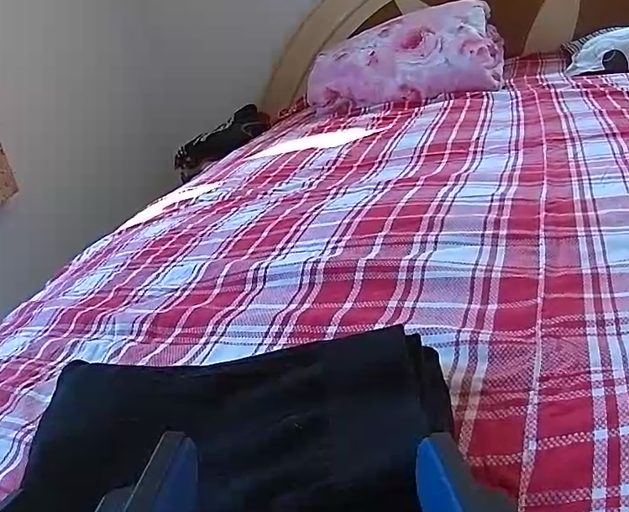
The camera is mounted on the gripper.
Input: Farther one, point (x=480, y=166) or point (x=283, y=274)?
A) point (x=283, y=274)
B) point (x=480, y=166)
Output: B) point (x=480, y=166)
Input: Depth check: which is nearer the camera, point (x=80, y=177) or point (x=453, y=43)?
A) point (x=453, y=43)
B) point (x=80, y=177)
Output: A) point (x=453, y=43)
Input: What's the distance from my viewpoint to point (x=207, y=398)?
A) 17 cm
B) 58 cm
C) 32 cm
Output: C) 32 cm
